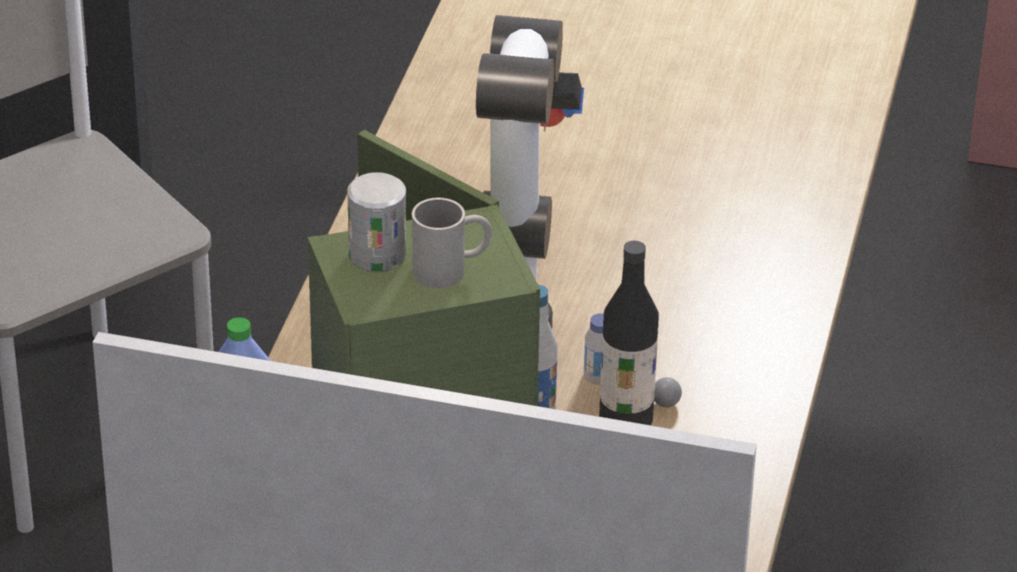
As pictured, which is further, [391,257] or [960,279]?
[960,279]

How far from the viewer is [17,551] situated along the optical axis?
207.70 inches

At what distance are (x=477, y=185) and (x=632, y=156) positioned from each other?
0.254 metres

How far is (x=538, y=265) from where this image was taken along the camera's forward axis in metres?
4.586

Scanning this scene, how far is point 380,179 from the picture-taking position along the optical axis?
391.5 centimetres

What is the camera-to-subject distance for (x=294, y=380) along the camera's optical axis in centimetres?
359.4

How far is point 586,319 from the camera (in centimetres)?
448.6

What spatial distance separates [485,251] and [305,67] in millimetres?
2535

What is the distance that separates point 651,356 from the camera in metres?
4.213

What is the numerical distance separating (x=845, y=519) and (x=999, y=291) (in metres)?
0.737

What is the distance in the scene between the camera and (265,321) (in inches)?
227.62

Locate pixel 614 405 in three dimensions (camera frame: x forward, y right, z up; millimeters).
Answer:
(4258, 147, -166)

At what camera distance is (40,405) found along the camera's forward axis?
18.307ft

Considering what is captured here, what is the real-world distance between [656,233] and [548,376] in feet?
1.648

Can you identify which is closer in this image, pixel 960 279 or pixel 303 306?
pixel 303 306

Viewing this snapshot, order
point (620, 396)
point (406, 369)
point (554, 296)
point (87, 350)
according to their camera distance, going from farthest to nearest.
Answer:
point (87, 350) > point (554, 296) > point (620, 396) > point (406, 369)

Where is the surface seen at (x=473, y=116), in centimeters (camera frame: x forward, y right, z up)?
(488.8, -5.6, 27.0)
